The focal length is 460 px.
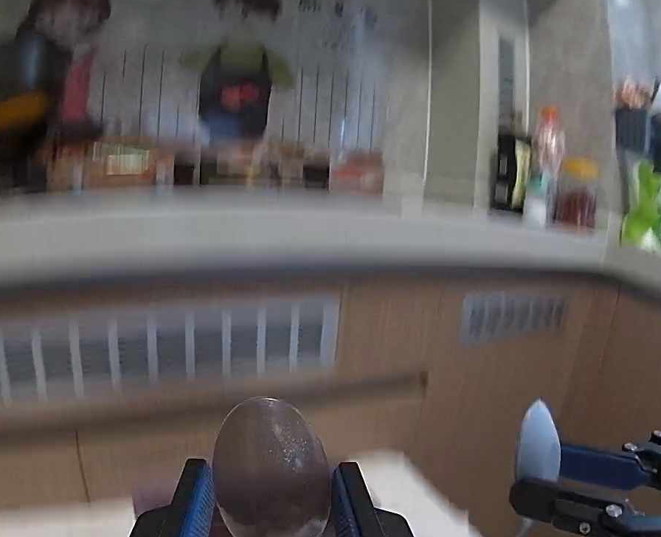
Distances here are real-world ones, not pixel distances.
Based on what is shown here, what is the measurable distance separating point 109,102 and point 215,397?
69.7 centimetres

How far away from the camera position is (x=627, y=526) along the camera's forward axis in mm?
123

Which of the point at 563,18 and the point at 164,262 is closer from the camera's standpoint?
the point at 164,262

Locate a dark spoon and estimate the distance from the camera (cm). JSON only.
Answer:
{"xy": [273, 481], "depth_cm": 11.5}

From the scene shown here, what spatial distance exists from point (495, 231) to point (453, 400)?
25.2cm

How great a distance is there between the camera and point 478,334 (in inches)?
24.61

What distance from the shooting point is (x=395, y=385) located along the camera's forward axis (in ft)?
1.863

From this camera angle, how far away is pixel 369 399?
21.81 inches

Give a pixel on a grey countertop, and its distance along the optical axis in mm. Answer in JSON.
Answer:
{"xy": [150, 251], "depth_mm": 365}

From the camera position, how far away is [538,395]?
752 mm

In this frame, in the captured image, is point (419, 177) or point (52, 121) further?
point (419, 177)

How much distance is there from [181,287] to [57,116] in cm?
39.9

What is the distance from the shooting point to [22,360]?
0.341 meters

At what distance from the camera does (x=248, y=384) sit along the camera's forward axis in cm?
46.1

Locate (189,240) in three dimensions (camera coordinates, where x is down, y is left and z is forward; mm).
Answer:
(-26, 121, 381)

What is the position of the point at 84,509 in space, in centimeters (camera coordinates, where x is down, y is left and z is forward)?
(25.7, 26.7, 39.1)

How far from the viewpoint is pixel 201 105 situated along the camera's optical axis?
0.914 metres

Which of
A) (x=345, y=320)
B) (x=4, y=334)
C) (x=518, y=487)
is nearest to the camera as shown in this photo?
(x=518, y=487)

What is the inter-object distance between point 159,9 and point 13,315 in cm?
78.6
